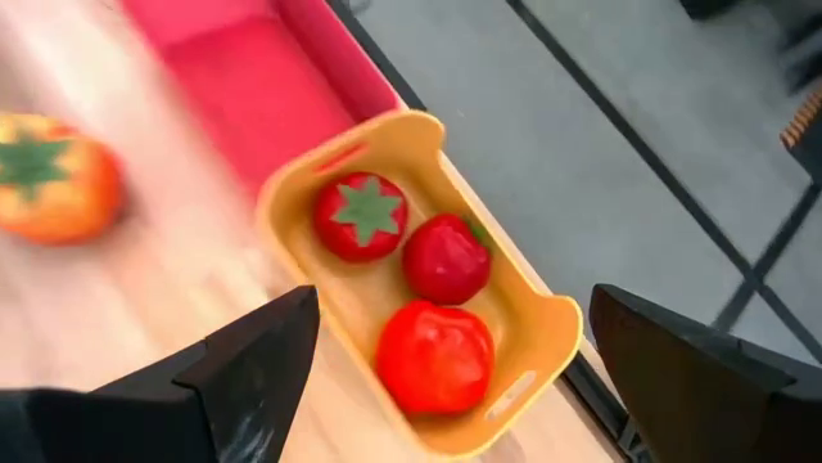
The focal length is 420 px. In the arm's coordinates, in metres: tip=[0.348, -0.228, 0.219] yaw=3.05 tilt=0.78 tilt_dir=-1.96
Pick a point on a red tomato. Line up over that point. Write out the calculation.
Red tomato: pixel (434, 347)
Where the gripper would land: (349, 364)
Offset right in the image ≈ 0.046 m
Offset up in the image ≈ 0.007 m
Image right, in the arm's axes = (cos(yaw), sin(yaw)) = (cos(3.05), sin(3.05)) = (-0.996, 0.091)
Image up, in the arm's axes = (-sin(yaw), cos(yaw)) = (-0.091, -0.996)
Move = offset right × image right + offset up × image up = 0.046 × (-0.996, 0.091) + 0.007 × (-0.091, -0.996) = (-0.046, -0.003) m
Goal = tip + move = (0.348, -0.228) + (-0.046, -0.003) = (0.302, -0.231) m
Length of the move = √((-0.046)² + (-0.003)²) = 0.046 m
Lined up before moving (within 0.02 m)? 0.046 ≥ 0.02, so no
